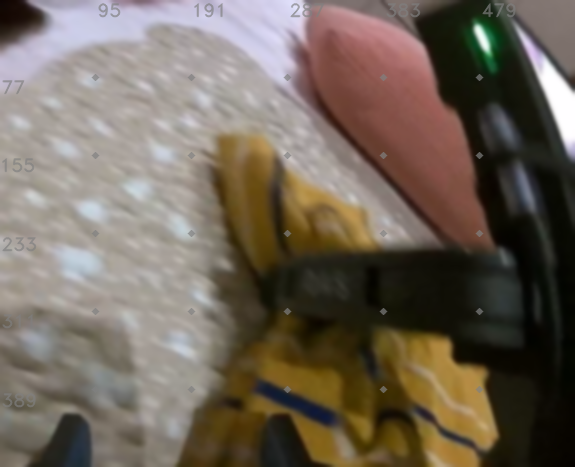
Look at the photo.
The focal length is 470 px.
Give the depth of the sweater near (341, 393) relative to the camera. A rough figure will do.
Close to 18 cm.
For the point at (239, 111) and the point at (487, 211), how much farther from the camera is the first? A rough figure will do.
The point at (239, 111) is farther by 24 cm.
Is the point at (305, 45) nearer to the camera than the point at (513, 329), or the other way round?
The point at (513, 329) is nearer.
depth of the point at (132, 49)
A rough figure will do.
The camera is 29 cm from the point at (132, 49).
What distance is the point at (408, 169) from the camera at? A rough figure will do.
Depth: 57 cm.
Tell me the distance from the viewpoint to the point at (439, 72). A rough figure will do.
That's 12 cm.
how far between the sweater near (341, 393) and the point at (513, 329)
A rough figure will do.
About 10 cm apart.
